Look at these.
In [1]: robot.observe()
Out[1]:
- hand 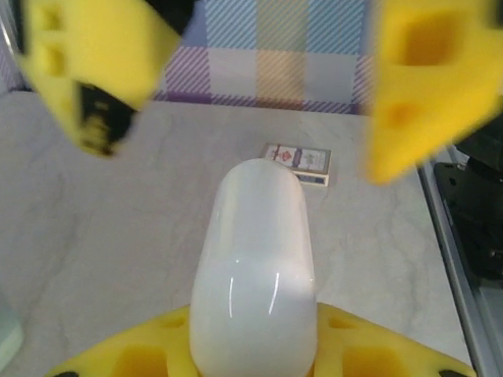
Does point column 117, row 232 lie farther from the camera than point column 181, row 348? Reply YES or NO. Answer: YES
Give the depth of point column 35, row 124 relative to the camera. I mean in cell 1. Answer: Estimated at 63.6 centimeters.
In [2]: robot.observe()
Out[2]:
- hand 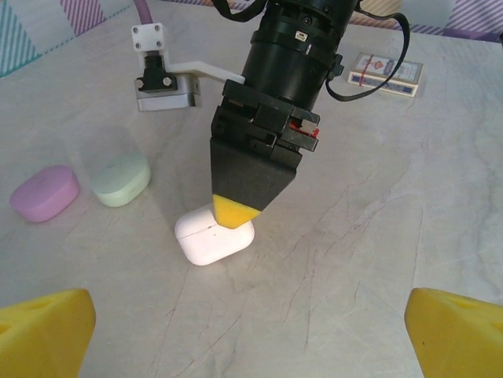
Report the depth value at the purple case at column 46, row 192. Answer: Approximately 28.2 centimeters.
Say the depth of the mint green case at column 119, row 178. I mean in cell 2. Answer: It's 28.8 centimeters away.
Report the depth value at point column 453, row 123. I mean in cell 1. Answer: That's 7.9 centimeters.
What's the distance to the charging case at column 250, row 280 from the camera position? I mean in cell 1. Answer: The depth is 6.1 centimeters.
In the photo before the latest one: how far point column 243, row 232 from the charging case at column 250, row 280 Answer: Roughly 1.1 centimeters.
